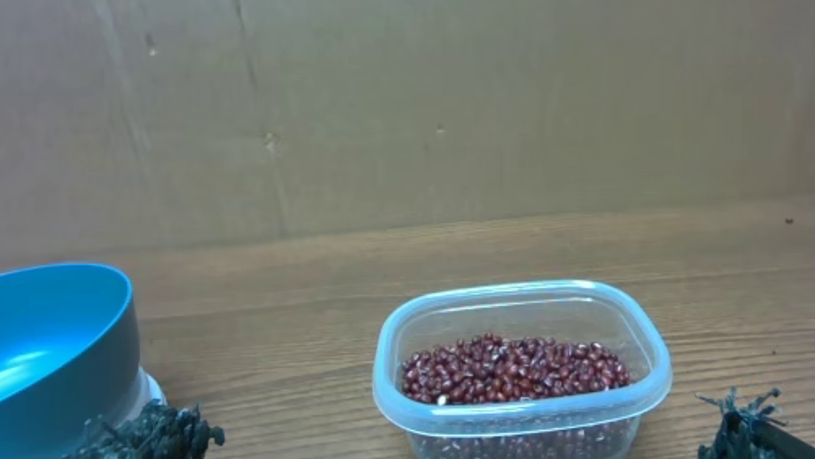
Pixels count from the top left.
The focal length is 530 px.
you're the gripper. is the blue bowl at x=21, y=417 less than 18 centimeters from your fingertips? nope
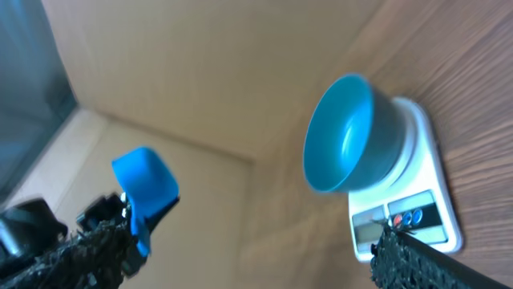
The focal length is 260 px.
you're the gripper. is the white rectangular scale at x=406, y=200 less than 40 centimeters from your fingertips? yep
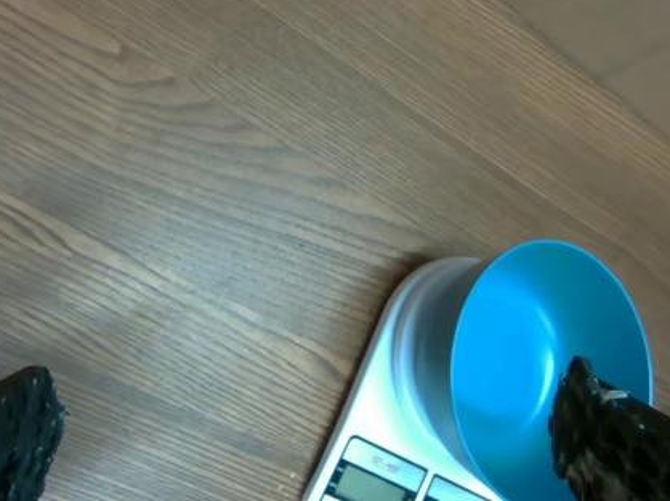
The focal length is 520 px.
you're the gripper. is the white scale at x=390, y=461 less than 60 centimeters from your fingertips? yep
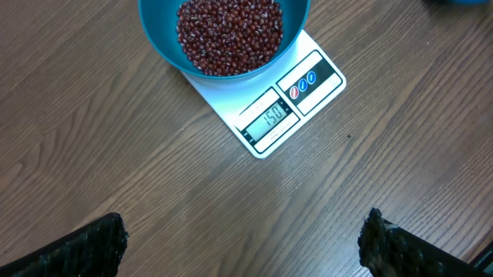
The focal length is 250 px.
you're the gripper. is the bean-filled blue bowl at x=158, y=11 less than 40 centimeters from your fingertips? yep
